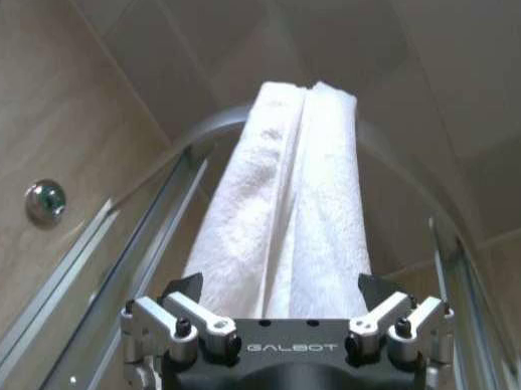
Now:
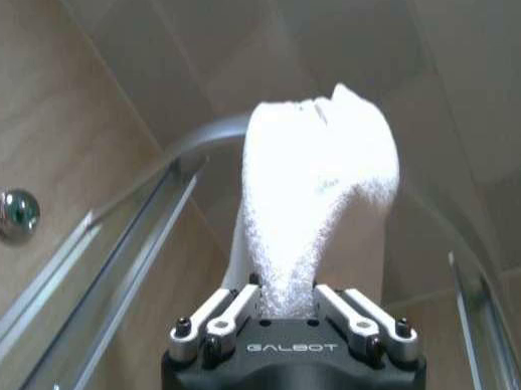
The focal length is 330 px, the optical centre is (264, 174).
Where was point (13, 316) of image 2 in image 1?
[49, 289]
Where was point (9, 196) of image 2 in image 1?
[39, 186]
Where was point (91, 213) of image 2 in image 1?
[110, 200]
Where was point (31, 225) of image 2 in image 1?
[59, 211]
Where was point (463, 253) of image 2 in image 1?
[441, 218]
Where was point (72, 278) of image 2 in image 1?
[97, 257]
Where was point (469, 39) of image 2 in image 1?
[446, 29]
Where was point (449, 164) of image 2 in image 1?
[432, 143]
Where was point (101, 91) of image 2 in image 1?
[113, 89]
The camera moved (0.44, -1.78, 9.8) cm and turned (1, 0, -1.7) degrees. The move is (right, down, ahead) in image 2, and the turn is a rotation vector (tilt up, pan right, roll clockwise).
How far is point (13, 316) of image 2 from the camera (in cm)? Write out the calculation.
Match in image 1: (49, 289)
Lens distortion: small, but non-square pixels can throw off triangulation
Depth ≈ 70.7 cm
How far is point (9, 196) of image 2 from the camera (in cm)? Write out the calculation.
Match in image 1: (39, 186)
Lens distortion: small
With the camera's turn undone = (39, 186) rotated by (-1, 0, 1.7) degrees = (39, 185)
Shift in x = 39 − 9 = 30 px
Pixels from centre = 39 − 264 = -225 px
Depth = (focal length × move right − pixels from centre × move ahead) / shift = (330 × 0.44 − (-225) × 9.8) / 30 = (145.2 − (-2205)) / 30 = 2350.2 / 30 = 78.3 cm
